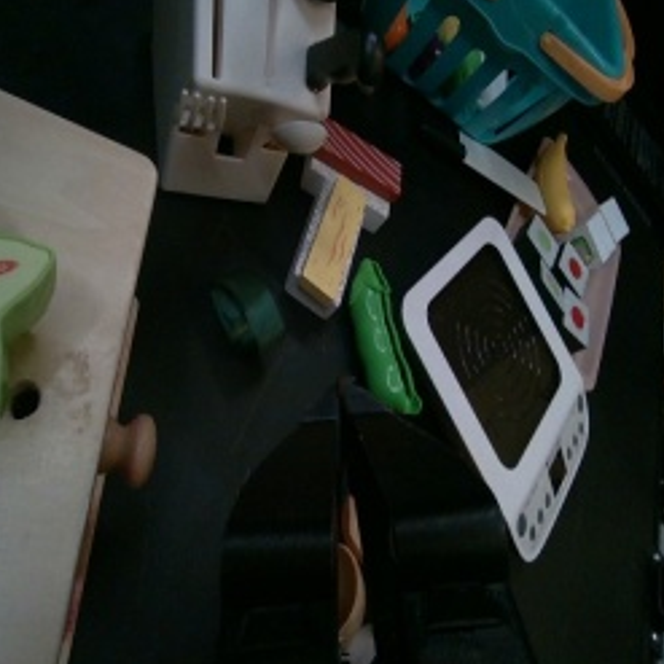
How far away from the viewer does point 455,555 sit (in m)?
0.070

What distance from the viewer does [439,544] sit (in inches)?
2.77

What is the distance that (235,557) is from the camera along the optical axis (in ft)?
0.228

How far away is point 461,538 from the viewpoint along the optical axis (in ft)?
0.232

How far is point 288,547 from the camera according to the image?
0.070m

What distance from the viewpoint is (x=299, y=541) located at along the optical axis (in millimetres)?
70

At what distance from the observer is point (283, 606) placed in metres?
0.069

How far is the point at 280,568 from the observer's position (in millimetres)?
69
